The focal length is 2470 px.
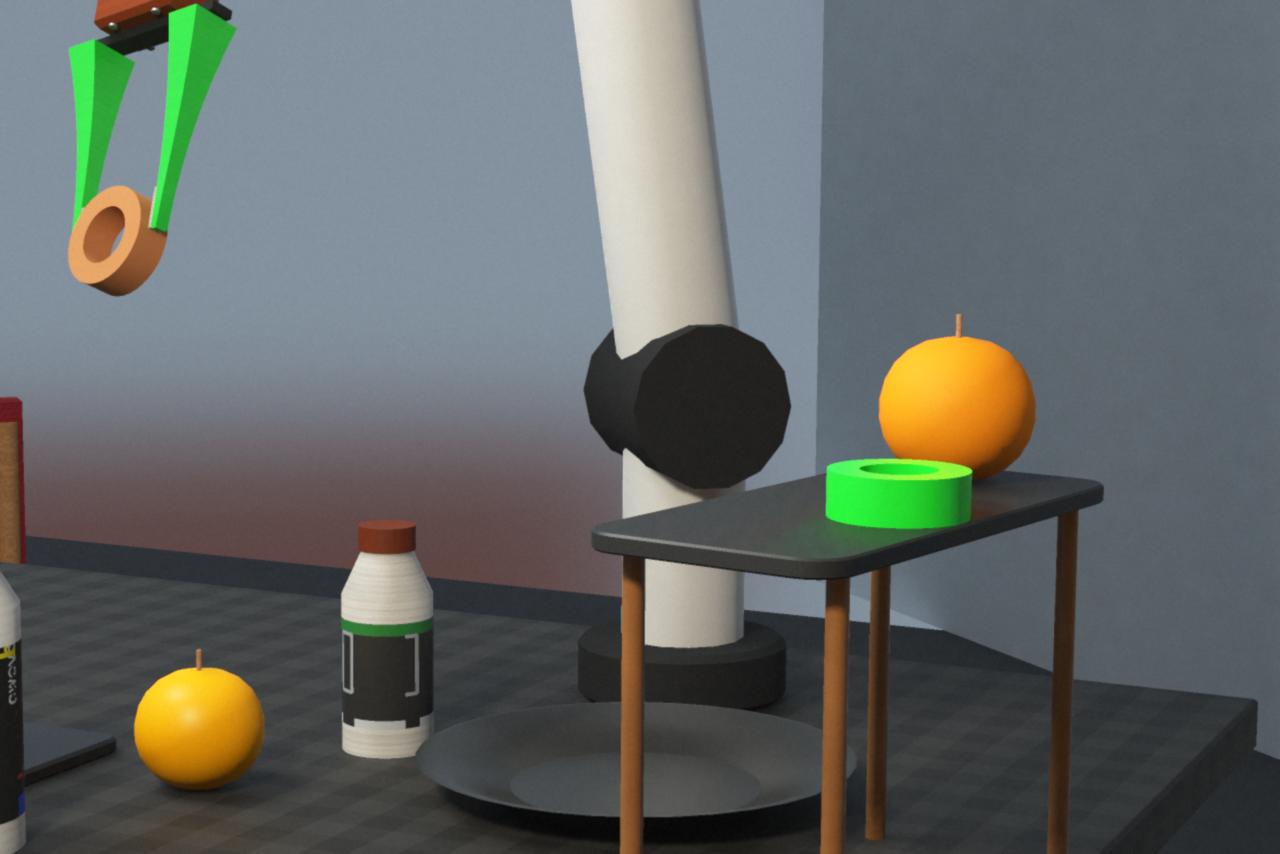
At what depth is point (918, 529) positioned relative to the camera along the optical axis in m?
0.956

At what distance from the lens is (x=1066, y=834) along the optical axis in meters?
1.088

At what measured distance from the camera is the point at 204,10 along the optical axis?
130.0cm

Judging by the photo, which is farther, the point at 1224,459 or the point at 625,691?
the point at 1224,459

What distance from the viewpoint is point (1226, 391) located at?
15.687 ft

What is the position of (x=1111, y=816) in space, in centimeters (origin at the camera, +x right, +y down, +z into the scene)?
(22.6, 18.7, 118.3)

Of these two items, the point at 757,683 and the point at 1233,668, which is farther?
the point at 1233,668

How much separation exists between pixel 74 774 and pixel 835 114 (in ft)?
16.801

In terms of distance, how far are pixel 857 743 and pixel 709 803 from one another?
155 millimetres

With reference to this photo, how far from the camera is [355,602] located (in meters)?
1.271

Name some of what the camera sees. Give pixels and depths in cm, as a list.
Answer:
- bottle (387, 645): 126.9 cm
- plate (587, 763): 125.5 cm

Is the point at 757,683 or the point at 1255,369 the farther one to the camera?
the point at 1255,369

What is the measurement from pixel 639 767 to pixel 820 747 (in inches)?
11.28

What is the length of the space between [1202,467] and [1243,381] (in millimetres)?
218

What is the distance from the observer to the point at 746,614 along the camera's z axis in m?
5.981

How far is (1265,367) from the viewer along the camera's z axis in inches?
183.77

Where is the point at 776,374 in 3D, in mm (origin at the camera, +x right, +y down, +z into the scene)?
(75, -29, 1363)

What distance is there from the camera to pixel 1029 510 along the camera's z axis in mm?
1015
